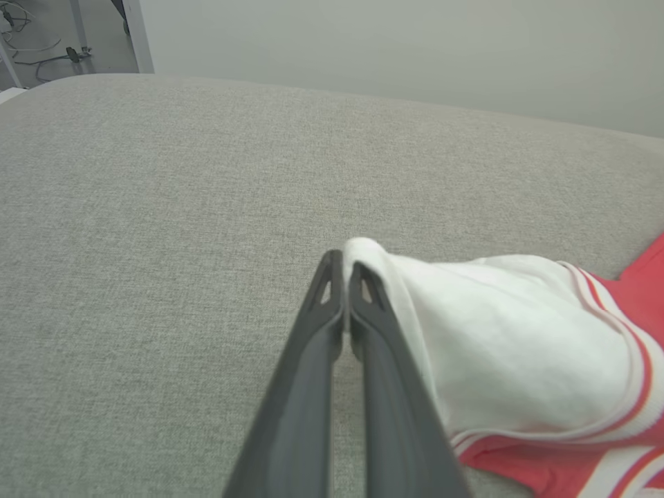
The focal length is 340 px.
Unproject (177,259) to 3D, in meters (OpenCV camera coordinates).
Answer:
(-0.091, 0.006, 0.198)

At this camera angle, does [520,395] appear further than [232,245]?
No

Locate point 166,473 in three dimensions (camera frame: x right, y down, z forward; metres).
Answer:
(-0.068, 0.092, 0.137)

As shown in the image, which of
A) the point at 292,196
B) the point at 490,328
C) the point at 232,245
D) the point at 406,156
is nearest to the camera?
the point at 490,328

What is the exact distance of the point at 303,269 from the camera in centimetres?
20.2

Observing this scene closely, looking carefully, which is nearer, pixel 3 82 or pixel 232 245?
pixel 232 245

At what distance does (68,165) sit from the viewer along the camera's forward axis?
0.24 m

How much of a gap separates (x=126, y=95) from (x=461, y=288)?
0.38 meters

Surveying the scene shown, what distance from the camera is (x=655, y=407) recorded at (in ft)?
0.34

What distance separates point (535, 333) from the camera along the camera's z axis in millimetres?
101

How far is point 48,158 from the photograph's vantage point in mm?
250

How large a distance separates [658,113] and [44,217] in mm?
956

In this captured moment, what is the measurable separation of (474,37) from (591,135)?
0.27 meters

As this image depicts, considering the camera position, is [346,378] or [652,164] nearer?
[346,378]

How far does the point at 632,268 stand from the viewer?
0.738 ft

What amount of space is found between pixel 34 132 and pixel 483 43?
636mm

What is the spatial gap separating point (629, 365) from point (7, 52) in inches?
60.66

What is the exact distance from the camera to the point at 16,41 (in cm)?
131.5

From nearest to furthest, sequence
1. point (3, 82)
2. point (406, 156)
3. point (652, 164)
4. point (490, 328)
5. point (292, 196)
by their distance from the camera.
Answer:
point (490, 328)
point (292, 196)
point (406, 156)
point (652, 164)
point (3, 82)

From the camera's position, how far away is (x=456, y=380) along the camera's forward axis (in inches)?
4.28

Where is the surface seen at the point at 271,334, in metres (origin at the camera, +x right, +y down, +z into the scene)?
(-0.031, 0.044, 0.175)

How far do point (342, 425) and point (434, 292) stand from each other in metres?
0.09

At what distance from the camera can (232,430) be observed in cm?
14.9
